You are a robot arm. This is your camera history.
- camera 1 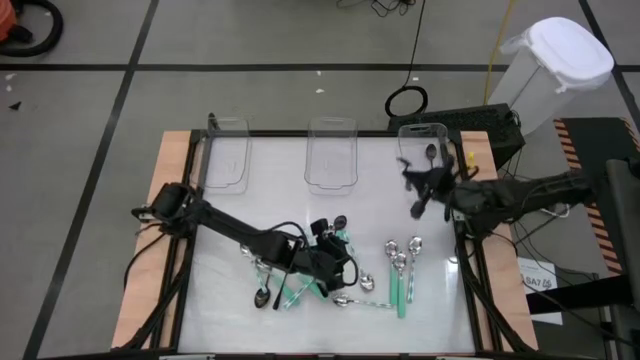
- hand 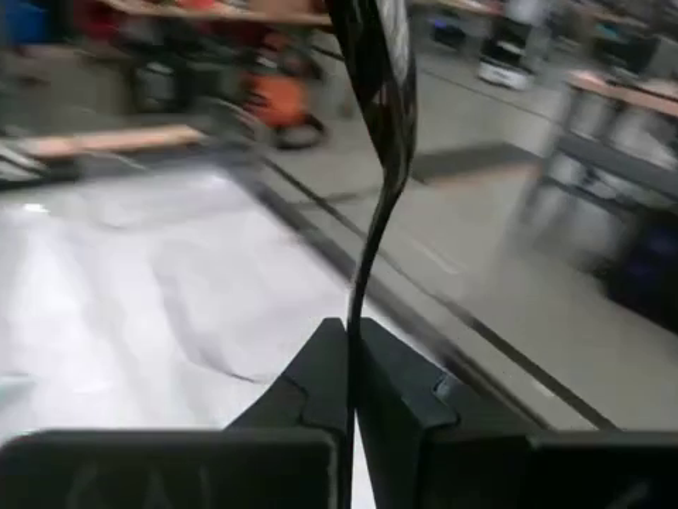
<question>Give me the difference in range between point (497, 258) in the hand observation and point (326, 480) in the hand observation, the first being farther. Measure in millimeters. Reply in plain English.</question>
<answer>Point (497, 258) in the hand observation sits 2416 mm further back.</answer>
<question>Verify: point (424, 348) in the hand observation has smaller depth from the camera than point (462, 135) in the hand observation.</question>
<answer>Yes</answer>
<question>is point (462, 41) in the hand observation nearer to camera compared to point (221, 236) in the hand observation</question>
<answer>No</answer>
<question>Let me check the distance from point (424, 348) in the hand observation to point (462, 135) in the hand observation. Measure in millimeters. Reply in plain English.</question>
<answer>The distance is about 3851 mm.</answer>
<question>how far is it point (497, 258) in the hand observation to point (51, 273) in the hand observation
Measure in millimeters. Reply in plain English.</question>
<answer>Just about 2285 mm.</answer>
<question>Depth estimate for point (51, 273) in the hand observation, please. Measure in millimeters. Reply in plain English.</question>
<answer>Somewhere near 464 mm.</answer>
